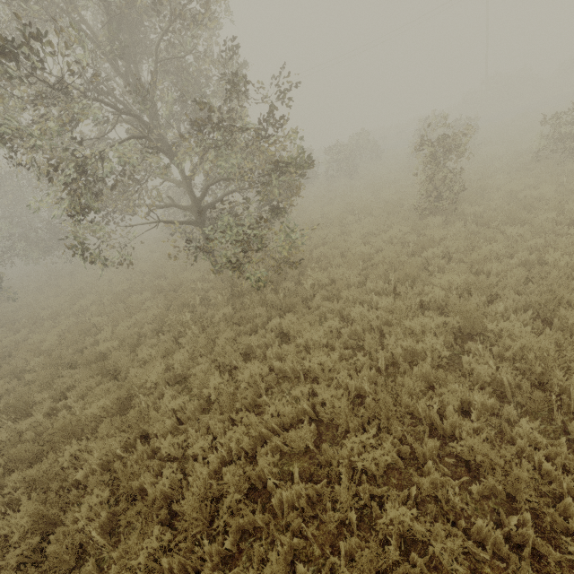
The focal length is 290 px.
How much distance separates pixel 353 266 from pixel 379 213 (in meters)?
4.65

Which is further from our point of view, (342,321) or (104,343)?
(104,343)

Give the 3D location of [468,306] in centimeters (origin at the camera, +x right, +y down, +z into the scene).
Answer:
(330, 35, 521)

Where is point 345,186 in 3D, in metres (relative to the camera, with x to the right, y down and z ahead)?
(4.08, -6.95, 19.94)

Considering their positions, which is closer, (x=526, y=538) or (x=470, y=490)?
(x=526, y=538)

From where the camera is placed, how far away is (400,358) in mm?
5199

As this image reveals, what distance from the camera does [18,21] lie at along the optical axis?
6.06 meters

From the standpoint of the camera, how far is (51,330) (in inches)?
452

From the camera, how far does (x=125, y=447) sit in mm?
5332

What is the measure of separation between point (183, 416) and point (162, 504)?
4.63 ft

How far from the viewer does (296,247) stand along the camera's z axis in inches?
316

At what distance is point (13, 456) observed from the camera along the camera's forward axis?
5.55m

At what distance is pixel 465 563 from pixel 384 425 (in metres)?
1.55

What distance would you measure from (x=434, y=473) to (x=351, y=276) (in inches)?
217

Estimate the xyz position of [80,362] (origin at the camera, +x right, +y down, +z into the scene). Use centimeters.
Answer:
(-576, 211, 800)

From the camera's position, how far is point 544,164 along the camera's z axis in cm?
1119

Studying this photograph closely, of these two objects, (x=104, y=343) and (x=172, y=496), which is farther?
(x=104, y=343)

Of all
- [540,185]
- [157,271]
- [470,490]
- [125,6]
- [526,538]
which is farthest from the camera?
[157,271]

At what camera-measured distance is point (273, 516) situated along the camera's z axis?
3.81 metres

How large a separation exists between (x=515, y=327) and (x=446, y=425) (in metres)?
2.05

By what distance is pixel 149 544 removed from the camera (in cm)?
344

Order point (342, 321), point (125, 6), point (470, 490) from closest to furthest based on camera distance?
point (470, 490) < point (342, 321) < point (125, 6)
